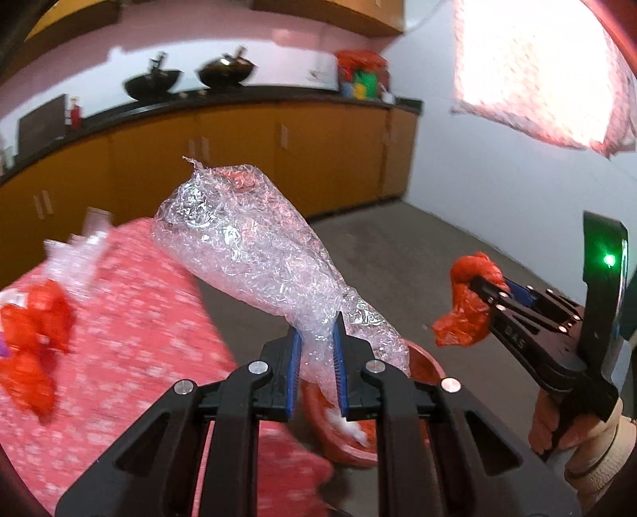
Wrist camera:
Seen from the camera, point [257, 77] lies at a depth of 1.278 m.
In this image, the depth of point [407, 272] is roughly 1.150 m.
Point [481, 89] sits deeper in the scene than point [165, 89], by 0.272 m.
